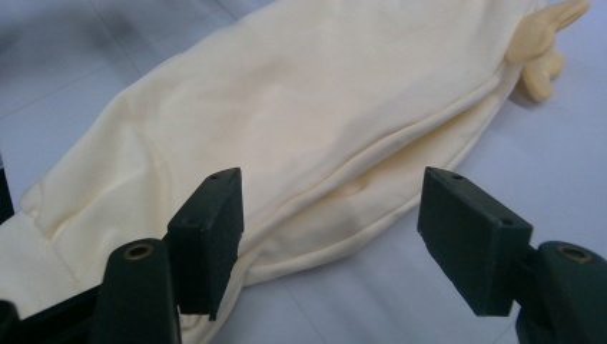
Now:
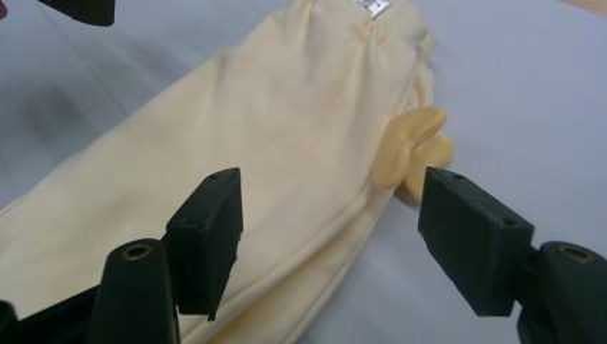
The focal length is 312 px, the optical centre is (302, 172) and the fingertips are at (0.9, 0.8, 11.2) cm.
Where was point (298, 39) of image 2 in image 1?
out of view
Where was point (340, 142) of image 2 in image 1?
[470, 37]
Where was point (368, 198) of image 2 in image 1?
[502, 77]
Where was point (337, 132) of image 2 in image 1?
[467, 29]
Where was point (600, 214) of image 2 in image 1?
out of view
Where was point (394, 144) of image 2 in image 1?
[534, 28]
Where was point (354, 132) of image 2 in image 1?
[485, 28]
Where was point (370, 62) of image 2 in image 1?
out of view
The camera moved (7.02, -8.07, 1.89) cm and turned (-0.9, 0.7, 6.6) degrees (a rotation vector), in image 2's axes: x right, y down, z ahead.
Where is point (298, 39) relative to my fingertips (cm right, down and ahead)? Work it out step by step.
In image 1: out of view, so can't triangulate
Depth ≈ 20.6 cm
Right of the camera = (x - centre x) × depth / focal length = (298 - 302) × 20.6 / 312 = -0.3 cm
Down from the camera = (y - centre y) × depth / focal length = (39 - 172) × 20.6 / 312 = -8.8 cm
Offset = (right, down, depth) - fingertips = (-0.3, -8.8, 20.6) - (0.9, 0.8, 11.2) = (-1.2, -9.6, 9.4) cm
Is that point where the fingertips would close? no
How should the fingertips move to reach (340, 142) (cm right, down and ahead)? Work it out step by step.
In image 1: (470, 37)
Lens distortion: small
With the camera's turn undone = (470, 37) rotated by (0.9, -0.7, -6.6) degrees = (449, 14)
Shift in y = 14 - 142 = -128 px
Pixels from centre = 14 - 172 = -158 px
Depth = (focal length × move down - pixels from centre × move ahead) / shift = (312 × (-8.07) - (-158) × 1.89) / (-128) = (-2517.84 - (-298.62)) / (-128) = -2219.22 / (-128) = 17.3 cm
Right of the camera = (x - centre x) × depth / focal length = (340 - 302) × 17.3 / 312 = 2.1 cm
Down from the camera = (y - centre y) × depth / focal length = (142 - 172) × 17.3 / 312 = -1.7 cm
Offset = (right, down, depth) - fingertips = (2.1, -1.7, 17.3) - (0.9, 0.8, 11.2) = (1.2, -2.5, 6.1) cm
Is that point where the fingertips would close? no
